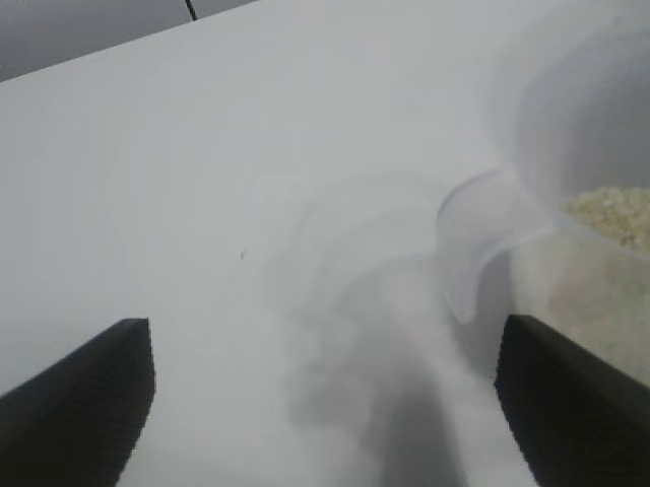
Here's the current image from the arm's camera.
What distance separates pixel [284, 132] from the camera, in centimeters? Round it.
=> It's 26cm away.
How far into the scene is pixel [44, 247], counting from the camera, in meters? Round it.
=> About 0.24m.
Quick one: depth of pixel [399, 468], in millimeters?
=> It's about 154mm away.
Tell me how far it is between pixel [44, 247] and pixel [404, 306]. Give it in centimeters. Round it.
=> They're about 17cm apart.
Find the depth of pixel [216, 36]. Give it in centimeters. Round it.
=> I'd estimate 34cm.
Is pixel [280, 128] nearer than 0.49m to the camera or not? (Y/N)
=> Y
